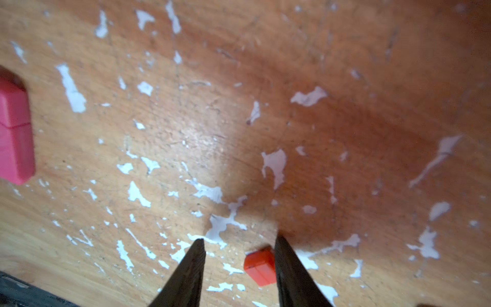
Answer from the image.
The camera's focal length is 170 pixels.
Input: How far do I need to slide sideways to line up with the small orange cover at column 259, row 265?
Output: right by 10 millimeters
